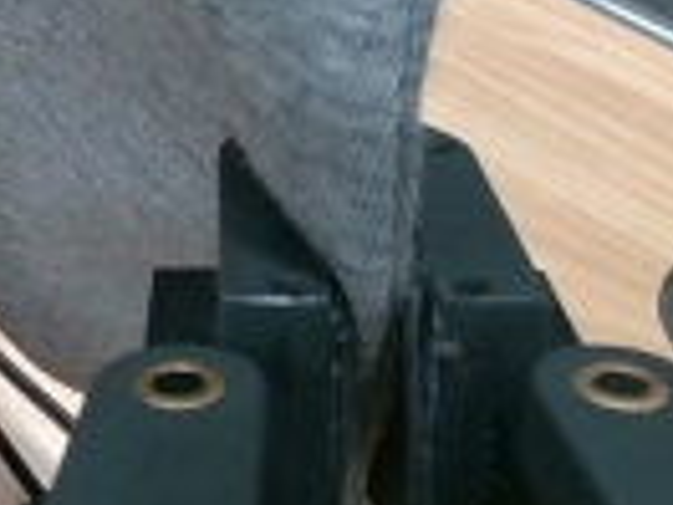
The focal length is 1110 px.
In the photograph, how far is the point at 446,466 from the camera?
0.08 metres

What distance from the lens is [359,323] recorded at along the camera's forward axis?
0.09 meters

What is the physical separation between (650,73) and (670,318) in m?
0.10

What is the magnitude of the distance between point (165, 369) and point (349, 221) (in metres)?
0.02

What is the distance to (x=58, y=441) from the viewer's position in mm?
307

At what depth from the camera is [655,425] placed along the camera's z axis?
0.07 meters

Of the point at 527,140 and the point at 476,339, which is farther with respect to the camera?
the point at 527,140

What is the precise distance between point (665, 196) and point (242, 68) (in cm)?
29.8

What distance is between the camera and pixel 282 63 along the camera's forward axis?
80 mm

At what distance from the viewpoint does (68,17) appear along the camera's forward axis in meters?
0.12

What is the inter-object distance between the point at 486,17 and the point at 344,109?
0.34 metres

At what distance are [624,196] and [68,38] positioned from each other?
0.874 feet

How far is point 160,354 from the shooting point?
0.243 feet

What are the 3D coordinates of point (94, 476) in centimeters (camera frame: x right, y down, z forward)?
(-1.4, 1.3, 6.3)

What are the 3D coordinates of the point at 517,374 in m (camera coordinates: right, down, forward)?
(0.013, 0.008, 0.082)

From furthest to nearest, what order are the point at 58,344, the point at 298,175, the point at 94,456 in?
the point at 58,344 > the point at 298,175 > the point at 94,456

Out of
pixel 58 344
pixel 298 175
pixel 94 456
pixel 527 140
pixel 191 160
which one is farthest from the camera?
pixel 527 140

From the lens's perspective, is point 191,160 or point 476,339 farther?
point 191,160

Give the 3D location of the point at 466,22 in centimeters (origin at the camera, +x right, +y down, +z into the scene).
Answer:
(4.7, -8.4, 40.3)

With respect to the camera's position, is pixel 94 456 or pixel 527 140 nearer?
pixel 94 456

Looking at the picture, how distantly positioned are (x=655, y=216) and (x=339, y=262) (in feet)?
0.94

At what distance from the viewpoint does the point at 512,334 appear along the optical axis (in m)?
0.08

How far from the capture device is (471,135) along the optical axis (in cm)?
37.3
